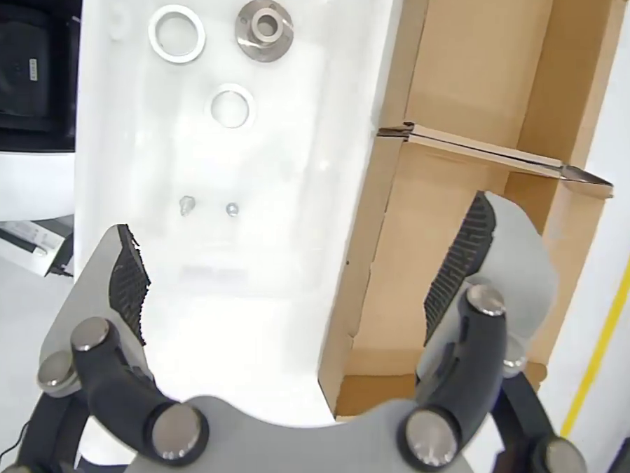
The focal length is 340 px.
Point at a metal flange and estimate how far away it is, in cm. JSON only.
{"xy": [265, 29], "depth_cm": 31.3}
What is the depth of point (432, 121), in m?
0.391
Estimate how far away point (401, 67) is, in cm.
33.4
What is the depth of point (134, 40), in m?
0.305
